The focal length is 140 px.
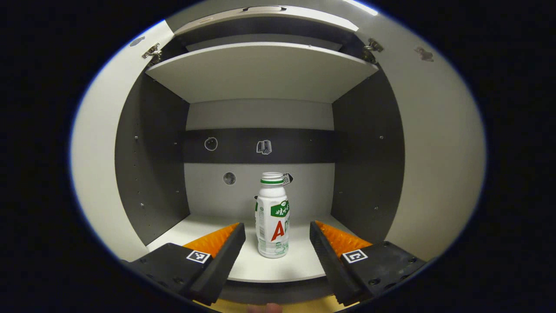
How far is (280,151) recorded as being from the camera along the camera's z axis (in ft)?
1.381

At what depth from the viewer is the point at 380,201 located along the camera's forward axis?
0.216m

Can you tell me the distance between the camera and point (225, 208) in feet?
1.349

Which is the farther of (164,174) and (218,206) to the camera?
(218,206)

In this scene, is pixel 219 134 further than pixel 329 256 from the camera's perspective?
Yes

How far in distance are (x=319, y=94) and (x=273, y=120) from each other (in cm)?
17.5

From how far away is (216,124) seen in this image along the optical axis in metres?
0.401

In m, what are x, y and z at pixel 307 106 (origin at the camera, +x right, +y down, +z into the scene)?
(0.101, -0.200, 0.432)

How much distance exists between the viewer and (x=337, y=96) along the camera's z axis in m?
0.372

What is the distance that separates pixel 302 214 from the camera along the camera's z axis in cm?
43.6

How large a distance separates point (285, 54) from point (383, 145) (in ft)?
0.912

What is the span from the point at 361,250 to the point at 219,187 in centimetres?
42.2

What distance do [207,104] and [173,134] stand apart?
0.537 feet

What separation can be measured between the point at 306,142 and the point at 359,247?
382 mm

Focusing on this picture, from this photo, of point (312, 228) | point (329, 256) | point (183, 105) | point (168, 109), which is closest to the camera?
point (329, 256)

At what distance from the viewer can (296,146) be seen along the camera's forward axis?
426 millimetres

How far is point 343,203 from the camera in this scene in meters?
0.366

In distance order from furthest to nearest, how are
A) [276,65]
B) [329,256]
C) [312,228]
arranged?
[276,65] > [312,228] > [329,256]

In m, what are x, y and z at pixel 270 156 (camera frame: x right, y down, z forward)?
(-0.020, -0.009, 0.418)

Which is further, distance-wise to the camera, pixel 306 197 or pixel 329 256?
pixel 306 197

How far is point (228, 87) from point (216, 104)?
10.4 centimetres

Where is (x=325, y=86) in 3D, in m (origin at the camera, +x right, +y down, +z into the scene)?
(0.132, -0.226, 0.320)

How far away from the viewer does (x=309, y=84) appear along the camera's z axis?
0.314 m
